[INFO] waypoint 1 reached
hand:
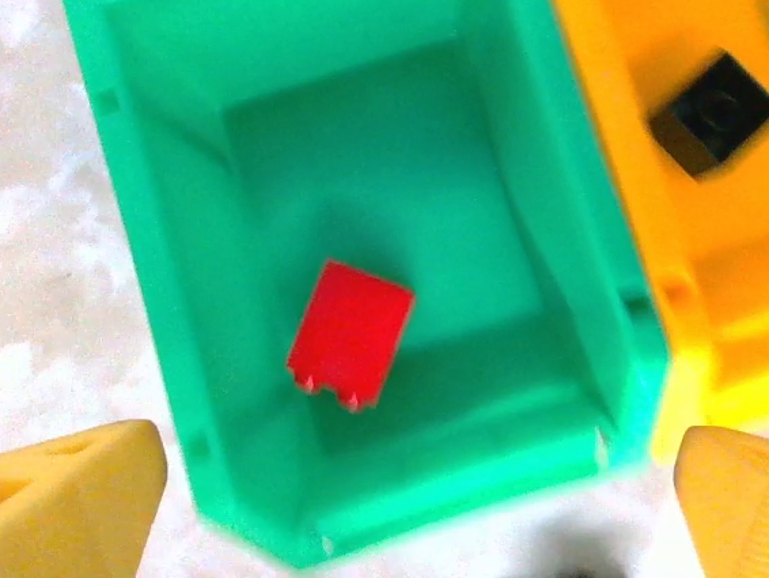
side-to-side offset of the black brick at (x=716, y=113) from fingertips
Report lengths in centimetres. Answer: Right: 10.4 cm.
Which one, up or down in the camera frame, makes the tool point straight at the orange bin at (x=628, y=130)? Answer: Up.
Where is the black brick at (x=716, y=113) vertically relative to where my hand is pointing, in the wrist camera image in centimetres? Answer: Up: 3.5 cm.
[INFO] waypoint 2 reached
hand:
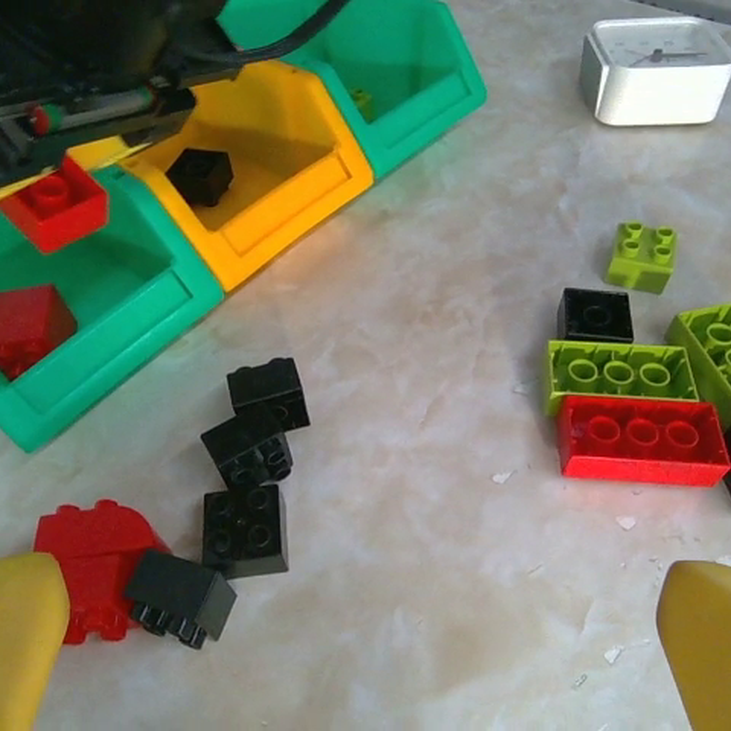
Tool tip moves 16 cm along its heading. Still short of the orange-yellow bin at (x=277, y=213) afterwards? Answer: Yes.
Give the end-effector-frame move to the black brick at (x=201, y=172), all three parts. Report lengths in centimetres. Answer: Left: 10.2 cm, up: 1.8 cm, forward: 32.9 cm.
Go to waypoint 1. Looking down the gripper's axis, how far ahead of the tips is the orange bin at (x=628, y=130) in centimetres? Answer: 6.3 cm.
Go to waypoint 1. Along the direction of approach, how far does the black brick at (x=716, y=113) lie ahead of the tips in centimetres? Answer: 12.0 cm.
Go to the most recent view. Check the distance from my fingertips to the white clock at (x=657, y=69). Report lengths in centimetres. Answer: 43.2 cm.
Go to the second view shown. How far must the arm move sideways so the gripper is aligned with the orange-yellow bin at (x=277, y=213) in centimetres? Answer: Left: 4.6 cm.
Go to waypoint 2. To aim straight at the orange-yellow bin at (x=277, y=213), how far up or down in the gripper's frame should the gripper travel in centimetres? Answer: Up: 0.4 cm.
